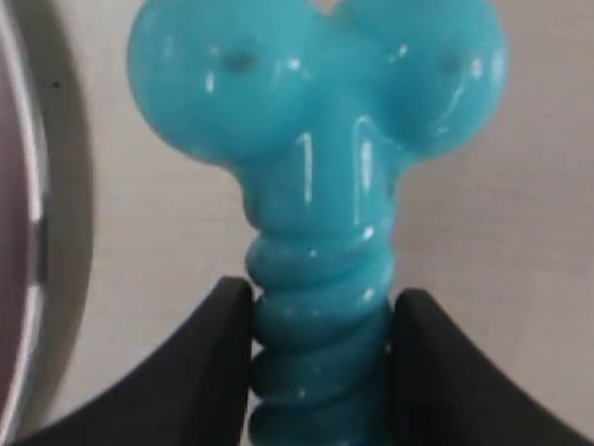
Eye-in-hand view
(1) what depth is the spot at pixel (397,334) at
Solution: 111 mm
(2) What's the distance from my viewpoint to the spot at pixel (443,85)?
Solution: 97 mm
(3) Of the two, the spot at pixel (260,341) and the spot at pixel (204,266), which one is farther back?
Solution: The spot at pixel (204,266)
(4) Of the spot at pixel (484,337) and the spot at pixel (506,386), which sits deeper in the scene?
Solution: The spot at pixel (484,337)
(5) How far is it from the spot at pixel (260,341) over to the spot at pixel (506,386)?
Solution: 39 mm
